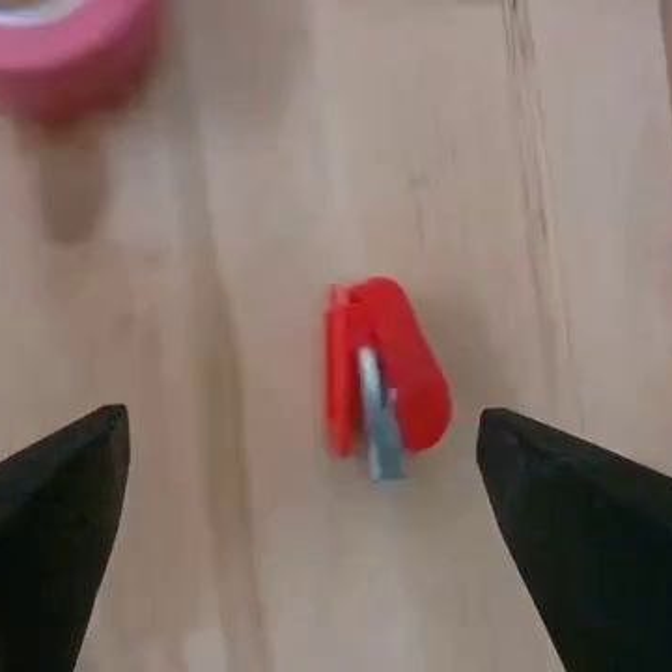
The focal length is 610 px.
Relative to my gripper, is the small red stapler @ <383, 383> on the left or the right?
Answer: Right.
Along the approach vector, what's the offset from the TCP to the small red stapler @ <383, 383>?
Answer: Approx. 0.019 meters.
